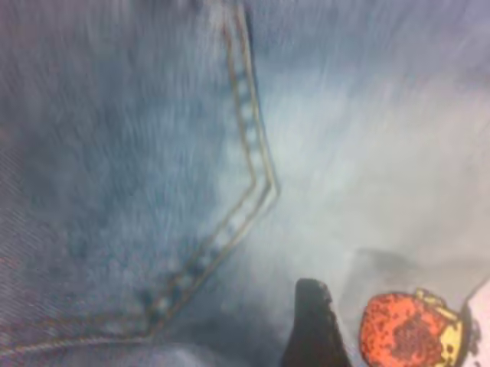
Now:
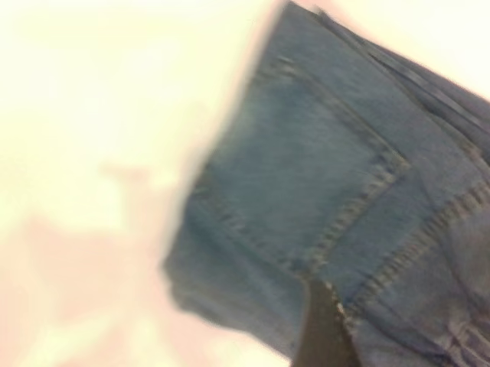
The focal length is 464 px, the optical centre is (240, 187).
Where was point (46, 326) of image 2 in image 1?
out of view
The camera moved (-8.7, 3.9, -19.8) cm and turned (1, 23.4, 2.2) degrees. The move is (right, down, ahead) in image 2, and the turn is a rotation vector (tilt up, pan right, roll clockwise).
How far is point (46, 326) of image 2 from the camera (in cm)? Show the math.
In image 1: out of view, so can't triangulate
Depth ≈ 43.3 cm
